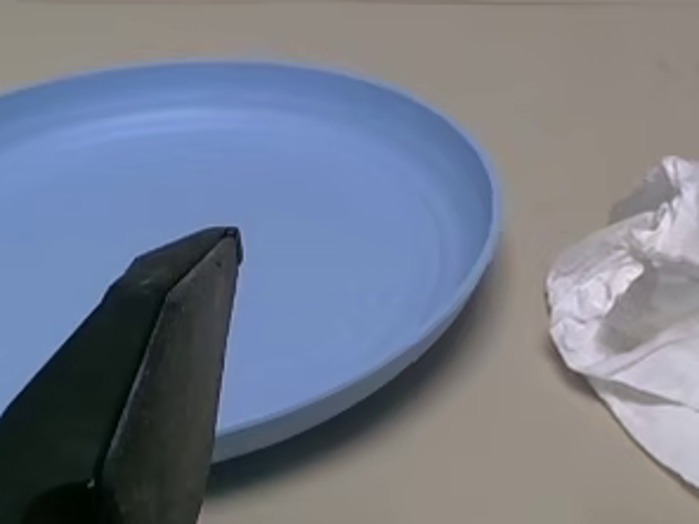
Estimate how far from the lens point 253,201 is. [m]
0.296m.
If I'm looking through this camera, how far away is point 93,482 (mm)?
78mm.
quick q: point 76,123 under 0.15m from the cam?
No.
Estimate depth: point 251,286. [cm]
26.0cm.
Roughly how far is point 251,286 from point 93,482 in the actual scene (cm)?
18.3cm.
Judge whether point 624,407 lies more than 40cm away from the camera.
No.
